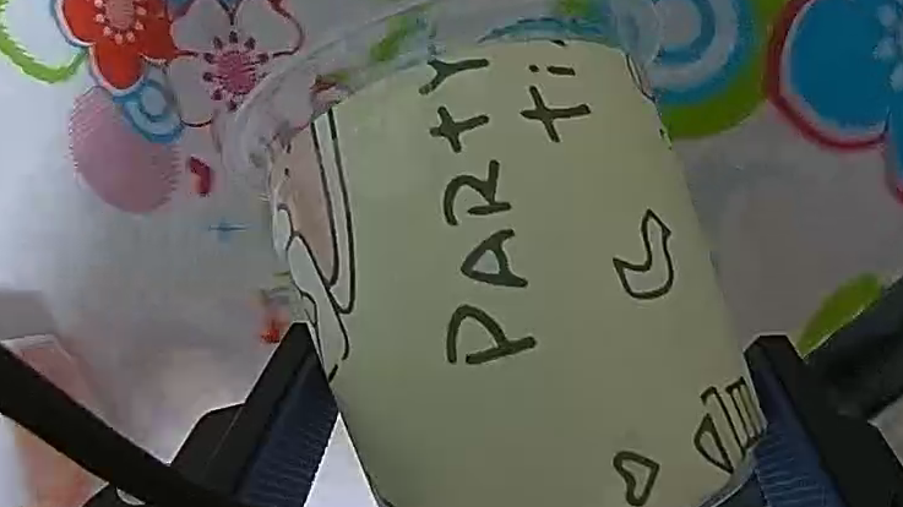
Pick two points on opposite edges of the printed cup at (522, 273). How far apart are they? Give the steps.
Real size ≈ 5.4 cm
Edges: (322, 362), (690, 200)
Apparent size = √((690 − 322)² + (362 − 200)²) = 402 px
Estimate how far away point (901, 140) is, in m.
0.178
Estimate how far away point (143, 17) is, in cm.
17.6
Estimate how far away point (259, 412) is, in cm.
8.9
